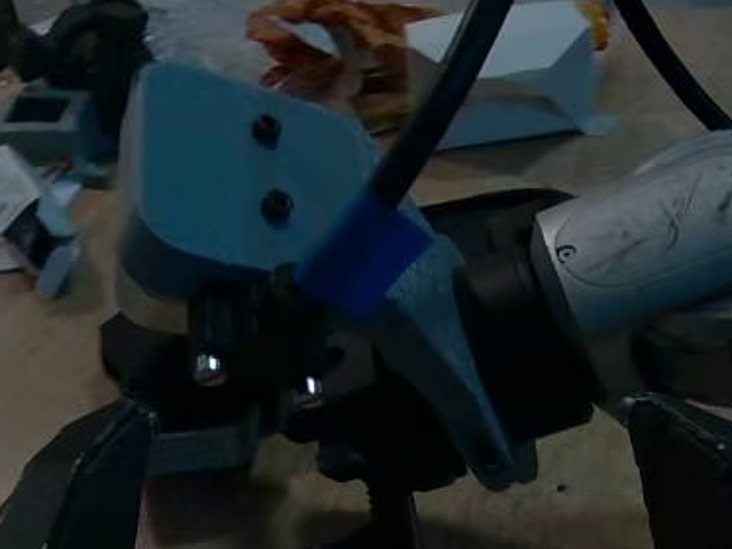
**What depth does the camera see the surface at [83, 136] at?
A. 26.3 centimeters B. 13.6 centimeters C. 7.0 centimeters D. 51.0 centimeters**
D

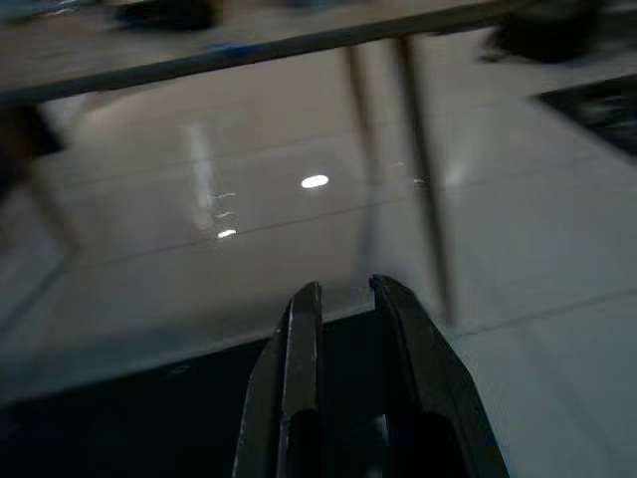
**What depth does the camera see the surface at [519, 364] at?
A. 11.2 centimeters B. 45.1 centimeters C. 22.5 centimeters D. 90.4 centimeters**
D

